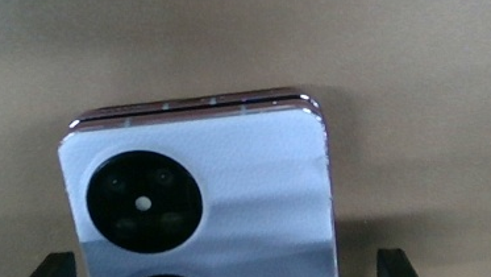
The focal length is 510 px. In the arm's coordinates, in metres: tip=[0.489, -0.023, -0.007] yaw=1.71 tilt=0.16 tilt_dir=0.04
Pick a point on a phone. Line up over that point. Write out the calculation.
Phone: pixel (206, 238)
Going straight down, the gripper lands at: (227, 260)
Offset right in the image ≈ -0.004 m
Offset up in the image ≈ 0.019 m
Image right, in the arm's axes = (cos(yaw), sin(yaw)) = (cos(1.71), sin(1.71)) = (-0.139, 0.990)
Image up, in the arm's axes = (-sin(yaw), cos(yaw)) = (-0.990, -0.139)
Move = offset right × image right + offset up × image up = -0.004 × (-0.139, 0.990) + 0.019 × (-0.990, -0.139) = (-0.018, -0.007) m
Goal = tip + move = (0.489, -0.023) + (-0.018, -0.007) = (0.471, -0.030) m
Distance to move = √((-0.018)² + (-0.007)²) = 0.019 m
Already lined up (within 0.02 m)? 0.019 < 0.02, so yes
